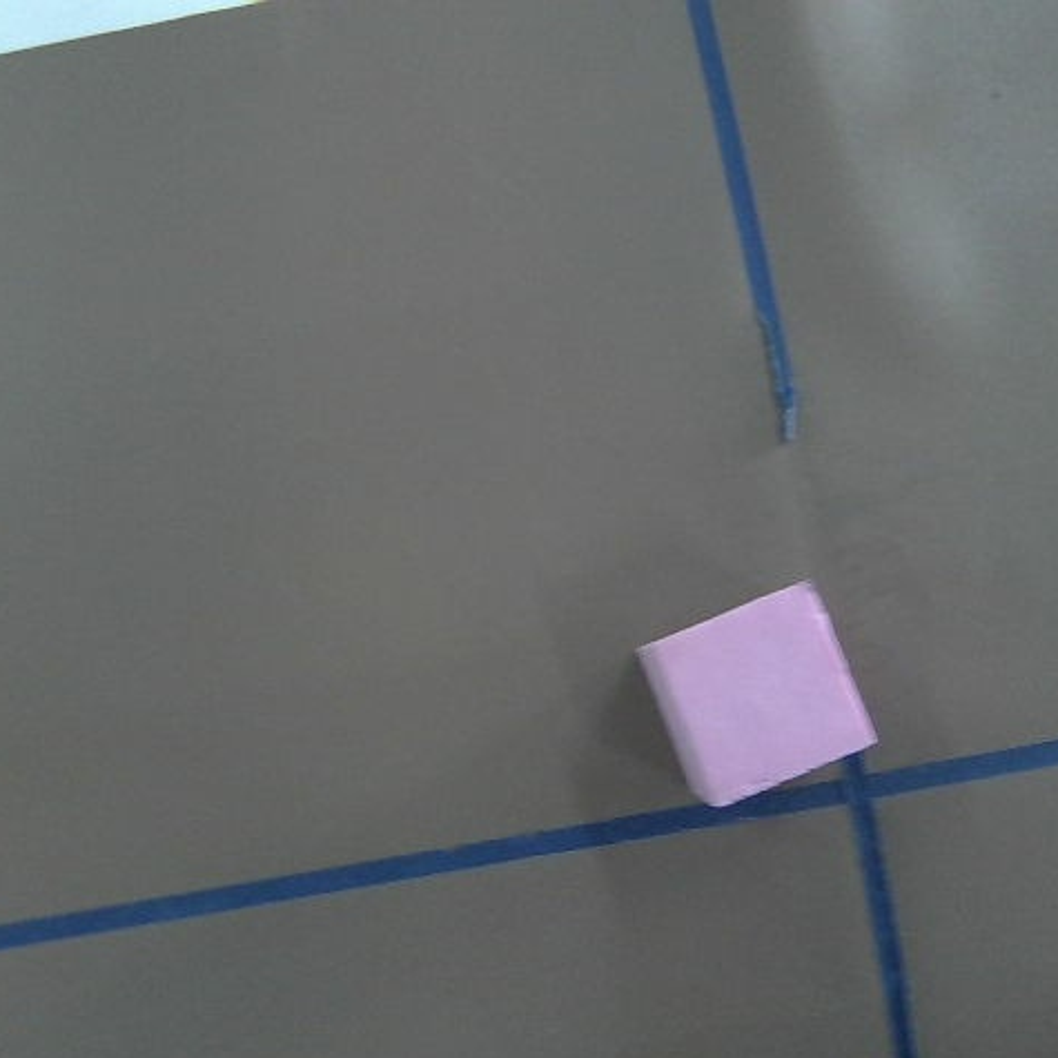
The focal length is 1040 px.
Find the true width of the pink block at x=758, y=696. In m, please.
about 0.064 metres
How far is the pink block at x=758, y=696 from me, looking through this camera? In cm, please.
about 34.8 centimetres
